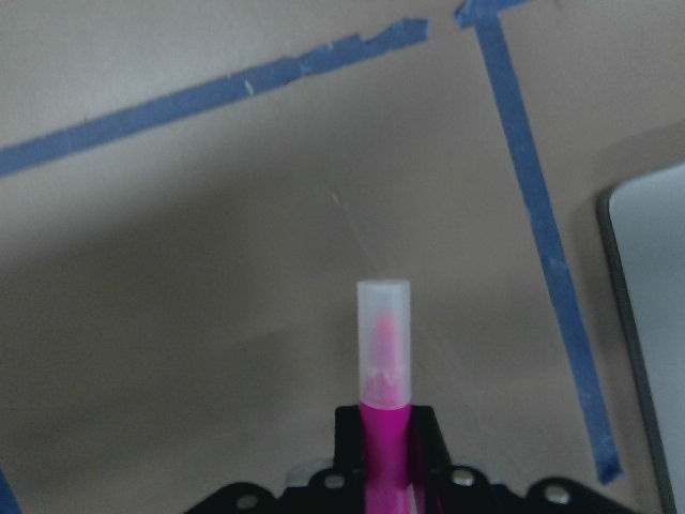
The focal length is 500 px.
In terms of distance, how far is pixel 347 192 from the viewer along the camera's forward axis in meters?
0.191

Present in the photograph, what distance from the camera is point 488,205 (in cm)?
19.5

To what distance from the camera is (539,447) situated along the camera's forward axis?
20.9cm

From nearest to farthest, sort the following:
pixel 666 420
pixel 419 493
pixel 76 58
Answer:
pixel 419 493, pixel 76 58, pixel 666 420

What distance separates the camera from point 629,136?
0.636ft

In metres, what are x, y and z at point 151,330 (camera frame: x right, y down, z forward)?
(-0.076, 0.028, 0.194)

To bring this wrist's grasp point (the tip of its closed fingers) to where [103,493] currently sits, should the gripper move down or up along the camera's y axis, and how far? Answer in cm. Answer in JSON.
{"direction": "down", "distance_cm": 3.8}

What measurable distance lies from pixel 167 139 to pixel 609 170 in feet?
0.561

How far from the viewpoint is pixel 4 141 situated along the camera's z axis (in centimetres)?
18.2

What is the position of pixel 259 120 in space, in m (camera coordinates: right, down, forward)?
(-0.032, -0.052, 0.186)

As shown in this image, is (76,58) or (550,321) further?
(550,321)

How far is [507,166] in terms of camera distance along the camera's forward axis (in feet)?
0.633

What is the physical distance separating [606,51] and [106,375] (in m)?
0.231

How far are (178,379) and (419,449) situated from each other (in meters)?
0.109

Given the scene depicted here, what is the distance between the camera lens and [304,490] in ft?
0.371

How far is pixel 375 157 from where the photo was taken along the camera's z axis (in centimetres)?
19.0

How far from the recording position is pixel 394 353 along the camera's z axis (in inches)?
5.41

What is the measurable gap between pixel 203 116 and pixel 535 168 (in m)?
0.128

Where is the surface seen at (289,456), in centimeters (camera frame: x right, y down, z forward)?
(-2.3, 8.1, 20.4)

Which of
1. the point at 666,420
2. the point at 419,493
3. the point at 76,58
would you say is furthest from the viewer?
the point at 666,420

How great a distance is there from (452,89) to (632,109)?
7.1 centimetres

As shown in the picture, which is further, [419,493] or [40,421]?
[40,421]

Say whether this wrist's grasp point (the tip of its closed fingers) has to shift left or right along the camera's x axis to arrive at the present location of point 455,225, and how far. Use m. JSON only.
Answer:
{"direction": "right", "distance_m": 0.031}

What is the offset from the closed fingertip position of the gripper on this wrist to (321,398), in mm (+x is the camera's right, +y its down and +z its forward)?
(-22, -1, 41)

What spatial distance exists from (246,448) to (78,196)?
11.8 cm

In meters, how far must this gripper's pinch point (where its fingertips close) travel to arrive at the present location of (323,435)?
0.050

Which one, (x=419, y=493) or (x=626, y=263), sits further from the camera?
(x=626, y=263)
